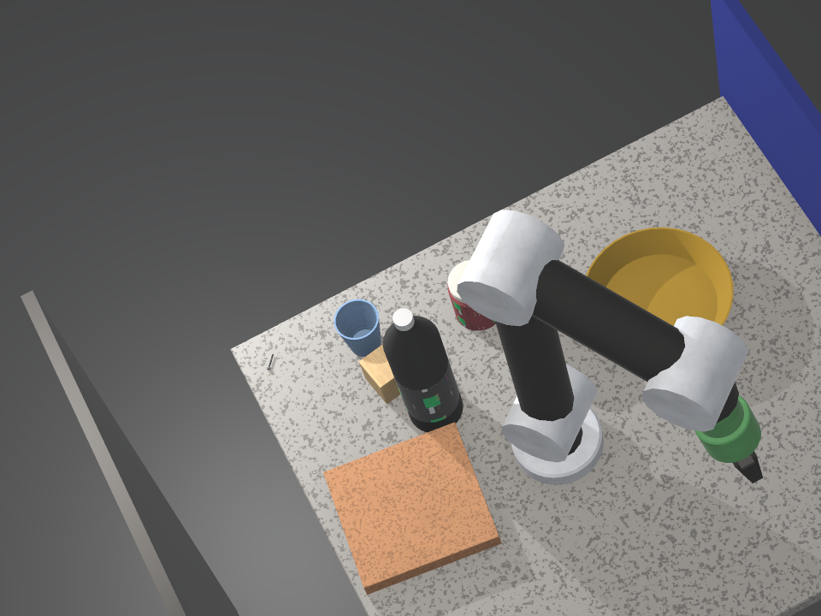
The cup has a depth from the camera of 3.90 meters.
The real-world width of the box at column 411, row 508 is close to 0.22 meters.
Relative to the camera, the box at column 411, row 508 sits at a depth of 3.72 meters.
